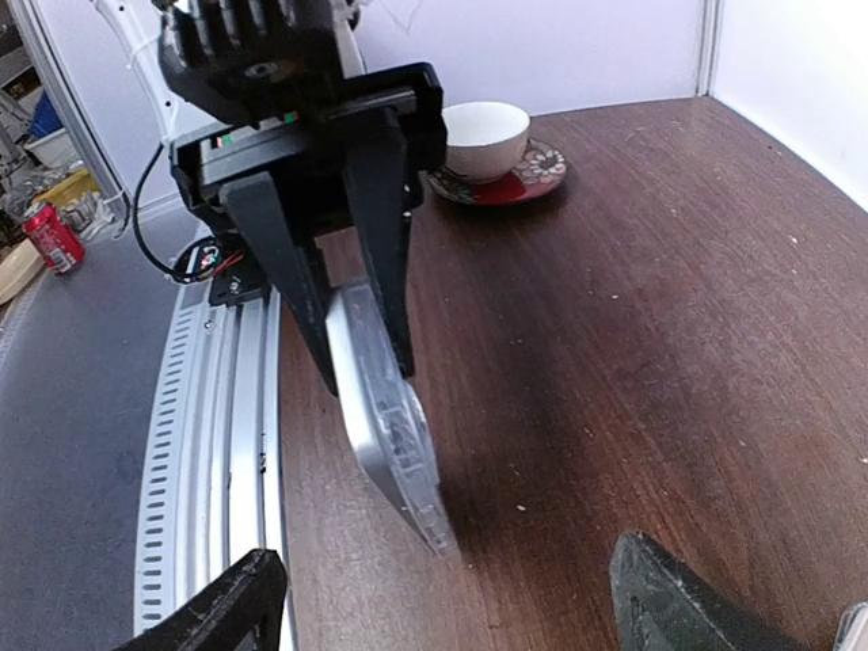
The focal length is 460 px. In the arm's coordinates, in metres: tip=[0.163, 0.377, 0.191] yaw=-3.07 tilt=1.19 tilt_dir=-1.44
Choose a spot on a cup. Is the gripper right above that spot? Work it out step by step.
Cup: at (490, 155)
Spot straight below the gripper: (491, 635)
Error right in the picture ≈ 0.034 m
Error up in the picture ≈ 0.402 m
Picture right, in the arm's axes = (cos(yaw), sin(yaw)) = (cos(-3.07), sin(-3.07)) = (-0.997, -0.072)
Picture up, in the arm's axes = (-sin(yaw), cos(yaw)) = (0.072, -0.997)
Move = error right × picture right + error up × picture up = 0.034 × (-0.997, -0.072) + 0.402 × (0.072, -0.997) = (-0.005, -0.403) m
Target = tip + move = (0.163, 0.377) + (-0.005, -0.403) = (0.158, -0.026) m
Length of the move = √((-0.005)² + (-0.403)²) = 0.403 m
Lined up (within 0.02 m)? 0.403 ≥ 0.02, so no
